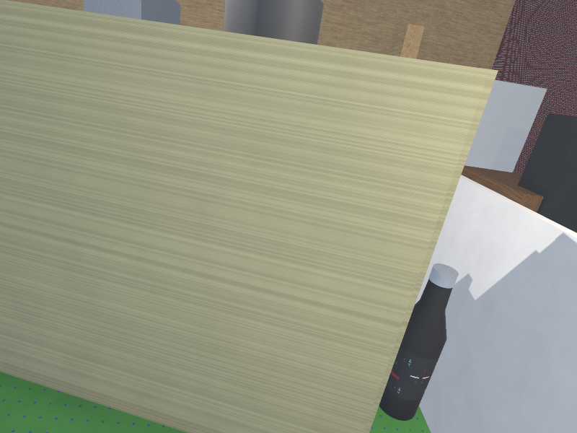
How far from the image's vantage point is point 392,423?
459 mm

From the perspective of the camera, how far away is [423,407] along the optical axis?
0.782m

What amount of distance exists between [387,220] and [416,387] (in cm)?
30.2

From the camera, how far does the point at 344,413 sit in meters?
0.343

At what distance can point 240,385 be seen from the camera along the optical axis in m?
0.359

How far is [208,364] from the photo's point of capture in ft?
1.178

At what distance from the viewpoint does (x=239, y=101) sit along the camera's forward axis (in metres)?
0.255

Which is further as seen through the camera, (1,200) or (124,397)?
(124,397)

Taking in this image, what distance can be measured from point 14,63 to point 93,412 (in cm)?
39.9

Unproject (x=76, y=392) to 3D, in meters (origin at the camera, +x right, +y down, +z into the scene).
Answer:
(-0.275, 0.228, 0.425)

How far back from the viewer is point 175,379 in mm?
377

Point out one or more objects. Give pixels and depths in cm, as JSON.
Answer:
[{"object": "bottle", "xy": [420, 346], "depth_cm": 41.9}]

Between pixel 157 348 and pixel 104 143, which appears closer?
pixel 104 143

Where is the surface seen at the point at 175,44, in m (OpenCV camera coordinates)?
(-0.086, -0.131, 0.251)

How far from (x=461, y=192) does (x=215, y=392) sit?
652 millimetres

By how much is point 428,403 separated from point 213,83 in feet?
2.743

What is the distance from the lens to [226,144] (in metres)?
0.269

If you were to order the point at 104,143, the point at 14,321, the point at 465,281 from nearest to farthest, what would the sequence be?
the point at 104,143 → the point at 14,321 → the point at 465,281
